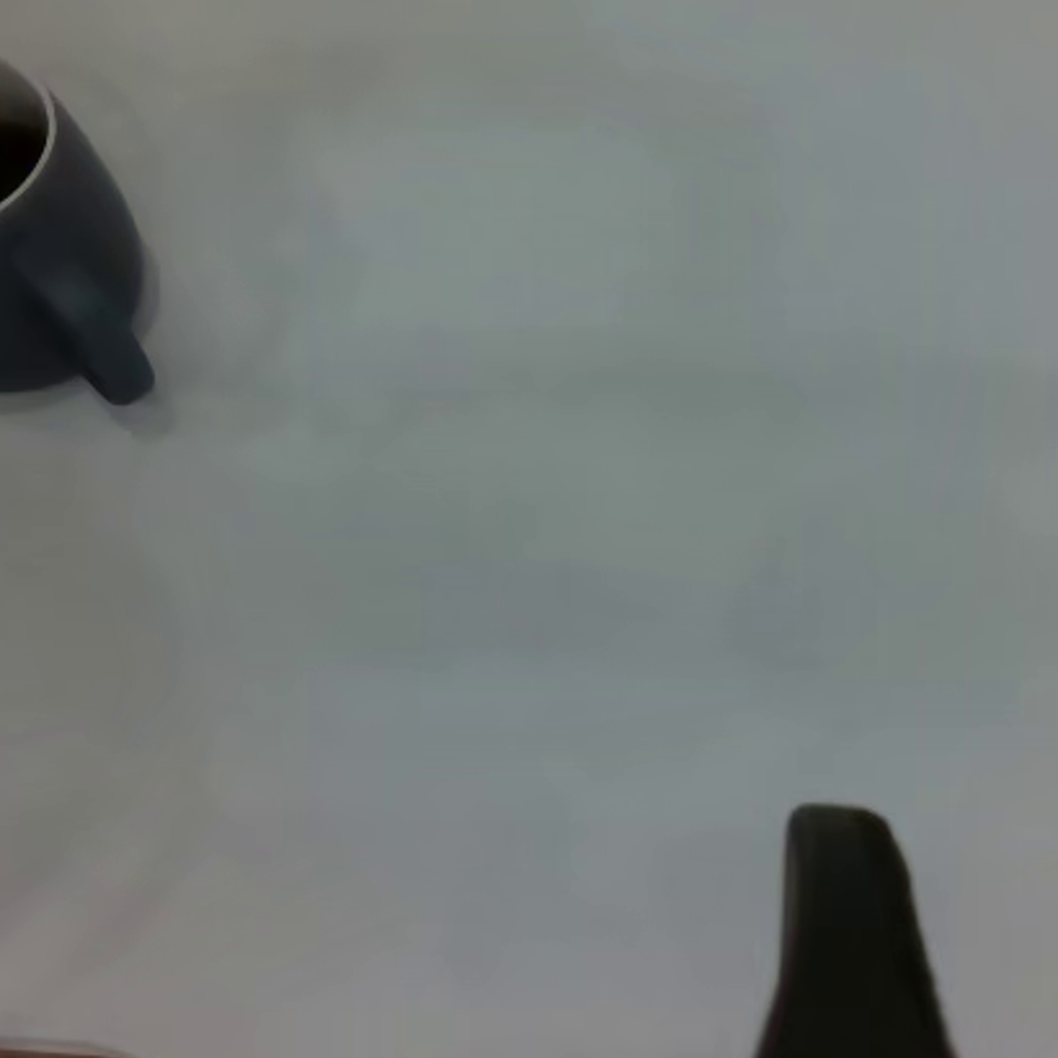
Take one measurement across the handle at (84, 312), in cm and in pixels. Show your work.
Real size: about 5.8 cm
Opposite edges: (45, 251), (138, 397)
Size in the image = sqrt((138 - 45)^2 + (397 - 251)^2) = 173 px
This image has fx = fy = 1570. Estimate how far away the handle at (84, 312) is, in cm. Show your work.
Distance from the camera = focal length * real size / size in the image = 1570 * 5.8 / 173 = 52.6 cm
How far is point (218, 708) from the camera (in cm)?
49.3
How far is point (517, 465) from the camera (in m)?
0.53
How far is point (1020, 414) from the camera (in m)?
0.54
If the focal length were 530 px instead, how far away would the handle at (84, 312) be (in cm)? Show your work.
Distance from the camera = focal length * real size / size in the image = 530 * 5.8 / 173 = 17.8 cm
